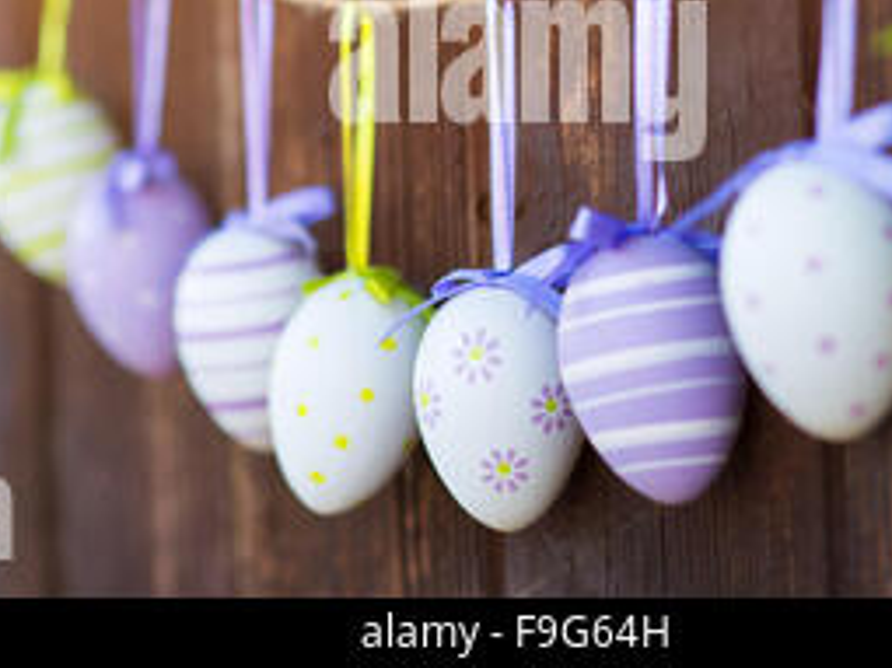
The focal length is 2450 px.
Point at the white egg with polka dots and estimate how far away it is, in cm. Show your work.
Position in the image: (823, 299)
Edges: (795, 162), (855, 435)
Apparent size = √((855 - 795)² + (435 - 162)²) = 280 px
True size ≈ 6.0 cm
Distance from the camera = focal length · true size / apparent size = 2450 · 6.0 / 280 = 52.5 cm
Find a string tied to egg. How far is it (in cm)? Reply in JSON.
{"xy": [837, 75], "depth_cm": 54.5}
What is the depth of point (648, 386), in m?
0.550
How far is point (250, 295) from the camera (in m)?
0.647
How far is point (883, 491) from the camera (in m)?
0.554
